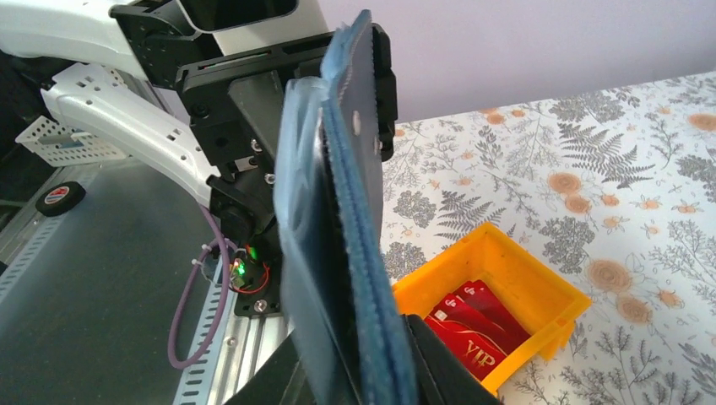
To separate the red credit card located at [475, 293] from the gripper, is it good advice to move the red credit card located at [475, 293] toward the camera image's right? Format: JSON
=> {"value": "yes"}
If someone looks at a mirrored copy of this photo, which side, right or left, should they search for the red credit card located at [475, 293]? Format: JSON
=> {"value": "left"}
